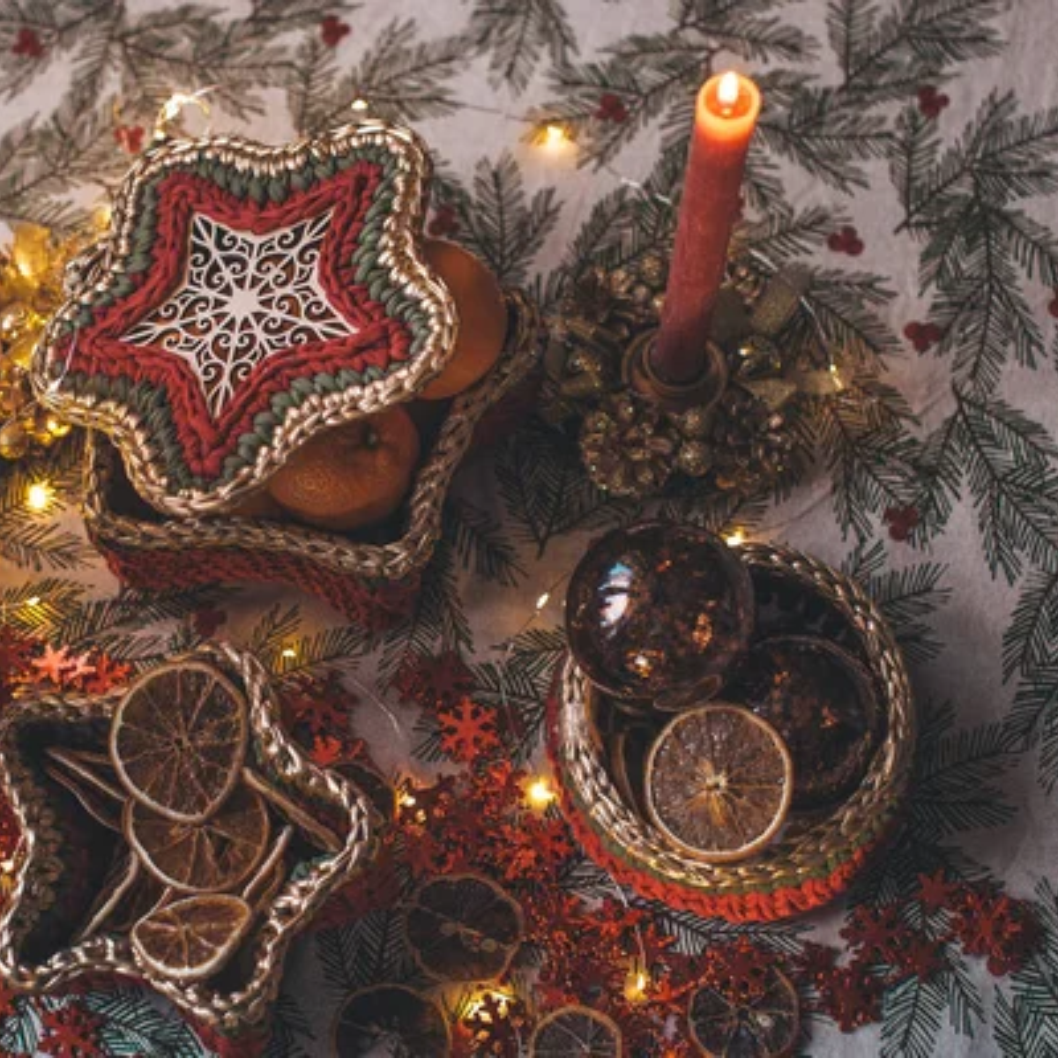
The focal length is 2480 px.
The estimated depth of the dried orange slice @ column 718, row 784 from the camera is 929 millimetres.
Straight-line distance, the round wicker basket @ column 802, row 842 to the dried orange slice @ column 718, row 784: 39 millimetres.
The glass christmas bauble @ column 659, row 612 lies at roughly 916 millimetres from the camera.
The camera depth at the round wicker basket @ column 802, row 842 is 930 millimetres.
In camera coordinates, the red candle @ column 704, row 223 has a depth of 939 millimetres.
Between the point at column 863, row 1 and the point at column 107, row 823, the one that comes first in depth is the point at column 107, row 823.
The point at column 207, row 374 lies at roughly 955 millimetres from the camera.
In the real scene, the glass christmas bauble @ column 659, row 612 and the point at column 107, row 823 are separated by 228 millimetres, point to point.
